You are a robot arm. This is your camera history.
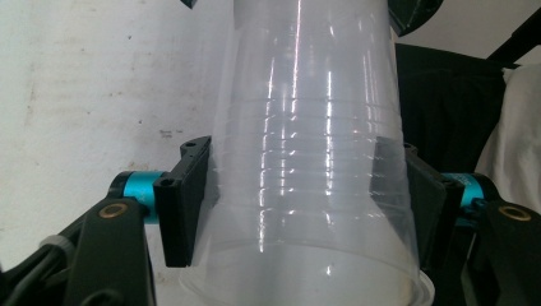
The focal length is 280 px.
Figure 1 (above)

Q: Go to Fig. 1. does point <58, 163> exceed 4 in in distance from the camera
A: Yes.
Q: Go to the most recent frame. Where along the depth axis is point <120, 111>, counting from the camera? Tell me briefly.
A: It's 7.9 in away.
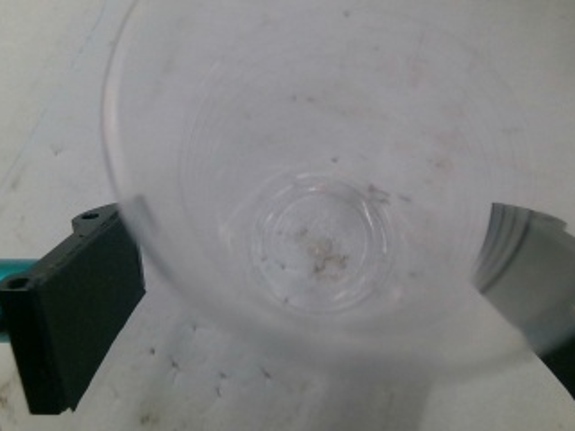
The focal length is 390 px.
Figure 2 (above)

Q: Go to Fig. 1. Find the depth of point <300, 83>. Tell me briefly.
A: That's 3.1 in.
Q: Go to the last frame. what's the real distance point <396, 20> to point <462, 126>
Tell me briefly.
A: roughly 2.2 in
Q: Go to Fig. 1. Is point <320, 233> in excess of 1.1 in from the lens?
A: Yes.
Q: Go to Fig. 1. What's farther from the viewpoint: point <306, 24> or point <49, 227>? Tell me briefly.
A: point <49, 227>
